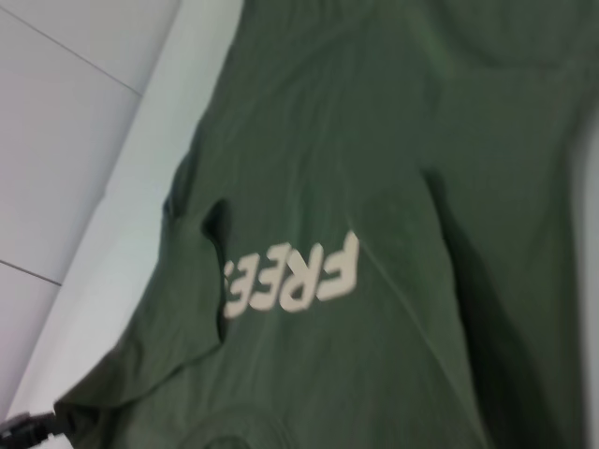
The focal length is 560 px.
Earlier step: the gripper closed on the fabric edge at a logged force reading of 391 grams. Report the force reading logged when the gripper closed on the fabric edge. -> 391 grams
Point (163, 364) is it farther from camera than point (334, 368)? (Y/N) -> Y
Point (371, 121) is how far from the camera? -> 42.7 cm
What's the as-the-crow-flies distance from point (163, 364) to the shirt at (375, 141)? -> 27.9 cm
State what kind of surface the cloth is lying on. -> A plain white surface
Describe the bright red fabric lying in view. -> The fabric is dark green, not bright red.
How far into the scene is the shirt at (375, 141), counting from the camera? -> 41.0 cm
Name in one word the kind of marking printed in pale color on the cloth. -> Lettering
